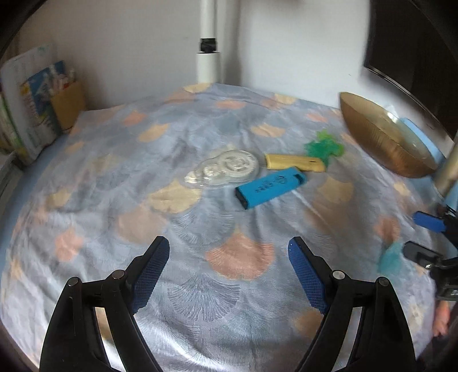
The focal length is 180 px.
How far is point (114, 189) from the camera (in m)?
0.181
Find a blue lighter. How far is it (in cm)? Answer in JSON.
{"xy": [252, 194], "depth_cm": 16.8}
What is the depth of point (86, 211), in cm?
15.8
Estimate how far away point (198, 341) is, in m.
0.091
